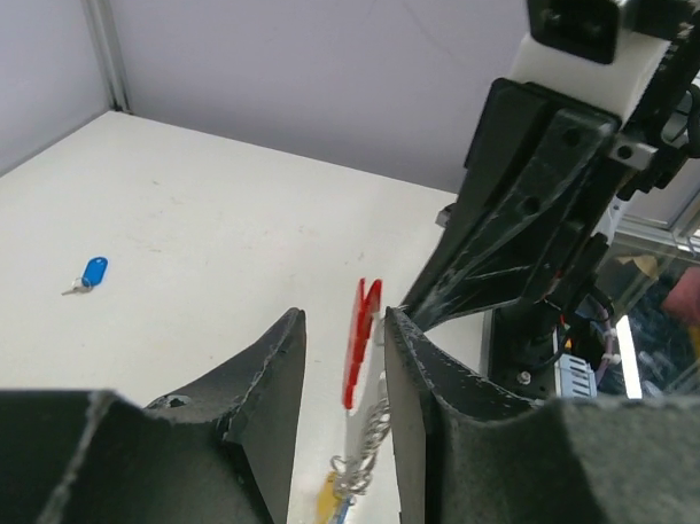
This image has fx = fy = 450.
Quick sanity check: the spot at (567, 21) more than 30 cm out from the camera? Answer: nope
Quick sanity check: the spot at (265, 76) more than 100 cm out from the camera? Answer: nope
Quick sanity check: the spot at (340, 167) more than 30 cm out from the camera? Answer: yep
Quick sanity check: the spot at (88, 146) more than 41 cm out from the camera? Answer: yep
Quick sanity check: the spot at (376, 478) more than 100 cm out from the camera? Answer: nope
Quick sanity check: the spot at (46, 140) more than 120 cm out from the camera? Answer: nope
